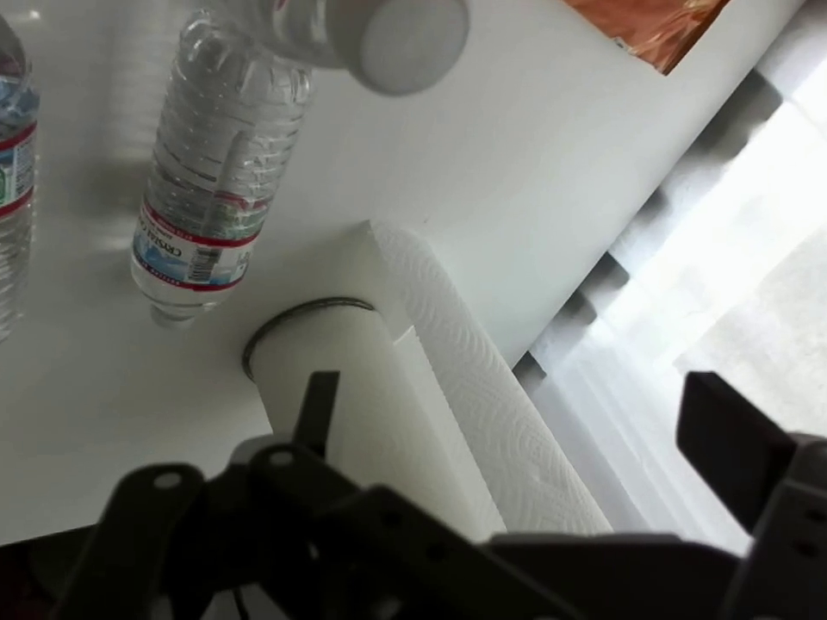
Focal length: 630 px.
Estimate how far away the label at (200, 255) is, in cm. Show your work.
Actual size ≈ 6.1 cm
Endpoints: (134, 236), (246, 269)
Apparent size = √((246 - 134)² + (269 - 236)²) = 117 px
Distance = focal length × actual size / apparent size = 630 × 6.1 / 117 = 32.8 cm
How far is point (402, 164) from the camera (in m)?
0.439
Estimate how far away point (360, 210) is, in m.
0.456
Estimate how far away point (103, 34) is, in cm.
29.4
